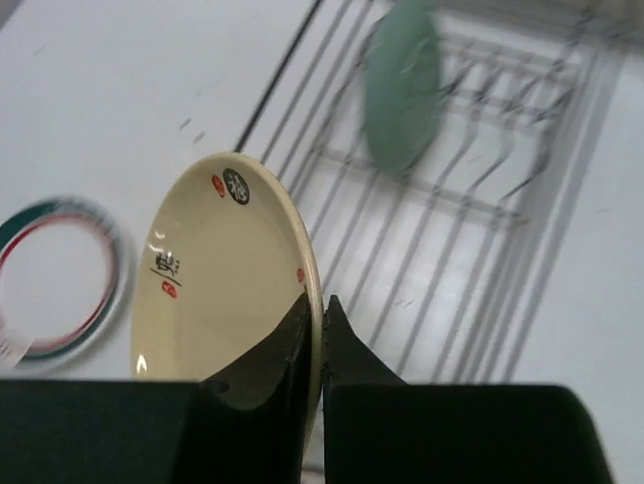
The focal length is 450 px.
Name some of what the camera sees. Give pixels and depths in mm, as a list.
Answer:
- cream plate (219, 282): 218 mm
- teal-green plate (402, 84): 370 mm

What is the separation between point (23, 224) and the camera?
1.625 ft

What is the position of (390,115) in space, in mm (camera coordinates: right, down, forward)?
(58, -105, 373)

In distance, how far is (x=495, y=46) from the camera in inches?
19.12

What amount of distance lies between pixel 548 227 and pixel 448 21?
10.39 inches

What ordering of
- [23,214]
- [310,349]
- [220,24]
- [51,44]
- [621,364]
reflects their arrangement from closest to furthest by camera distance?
[310,349], [621,364], [23,214], [220,24], [51,44]

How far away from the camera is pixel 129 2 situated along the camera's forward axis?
1.975ft

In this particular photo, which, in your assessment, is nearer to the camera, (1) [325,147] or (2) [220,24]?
(1) [325,147]

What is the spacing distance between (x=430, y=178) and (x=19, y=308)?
0.449m

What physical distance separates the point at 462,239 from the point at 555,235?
8.6 cm

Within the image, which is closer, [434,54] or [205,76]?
[434,54]

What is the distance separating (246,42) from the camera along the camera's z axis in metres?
0.547

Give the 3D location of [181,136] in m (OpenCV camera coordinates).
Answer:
(-0.161, -0.121, 0.519)

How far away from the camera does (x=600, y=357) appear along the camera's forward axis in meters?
0.371

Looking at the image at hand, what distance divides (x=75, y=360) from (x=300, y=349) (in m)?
0.440

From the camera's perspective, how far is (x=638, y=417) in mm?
352

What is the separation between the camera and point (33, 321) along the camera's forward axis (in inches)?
18.33

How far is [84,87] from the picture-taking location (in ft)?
1.866
